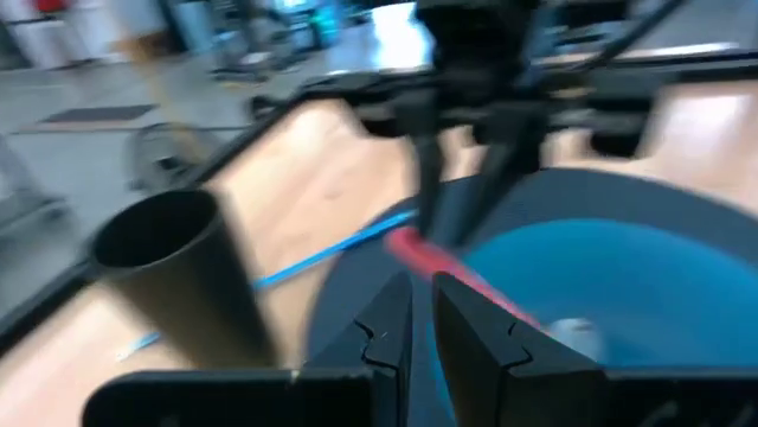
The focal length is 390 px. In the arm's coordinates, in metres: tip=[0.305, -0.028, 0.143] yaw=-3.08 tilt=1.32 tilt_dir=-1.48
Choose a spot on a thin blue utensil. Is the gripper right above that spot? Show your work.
Thin blue utensil: at (338, 247)
Going straight down, the gripper lands: below the picture
Gap right in the picture ≈ -0.068 m
Gap up in the picture ≈ 0.202 m
Picture right, in the arm's axes = (cos(yaw), sin(yaw)) = (cos(-3.08), sin(-3.08)) = (-0.998, -0.062)
Picture up, in the arm's axes = (-sin(yaw), cos(yaw)) = (0.062, -0.998)
Move = gap right · picture right + gap up · picture up = -0.068 · (-0.998, -0.062) + 0.202 · (0.062, -0.998) = (0.080, -0.197) m
Target = tip + move = (0.305, -0.028) + (0.080, -0.197) = (0.385, -0.225) m
Distance to move = √(0.080² + (-0.197)²) = 0.213 m
Lined up (within 0.02 m)? 0.213 ≥ 0.02, so no
